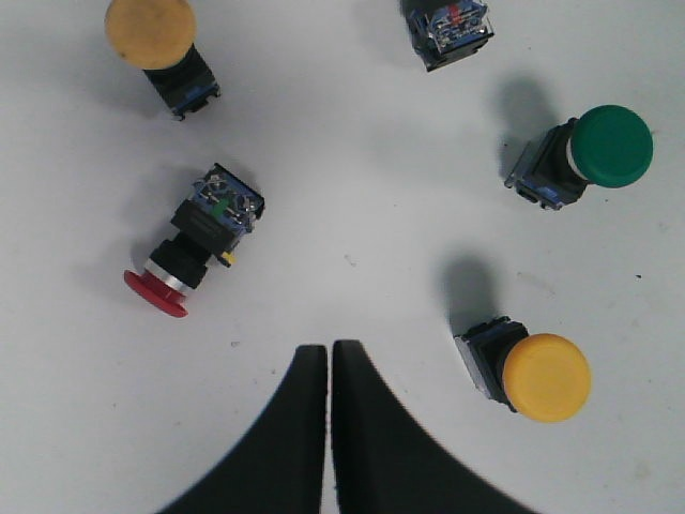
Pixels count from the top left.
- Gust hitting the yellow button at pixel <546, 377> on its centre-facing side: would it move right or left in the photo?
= right
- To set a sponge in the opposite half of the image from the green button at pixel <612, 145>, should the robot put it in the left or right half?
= left
